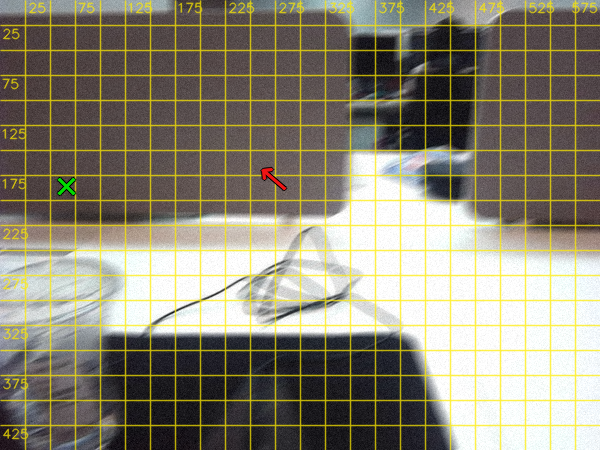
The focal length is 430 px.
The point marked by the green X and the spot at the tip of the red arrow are 34.7 centimeters apart.
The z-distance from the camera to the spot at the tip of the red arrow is 71.3 centimeters.
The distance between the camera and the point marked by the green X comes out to 74.5 centimeters.
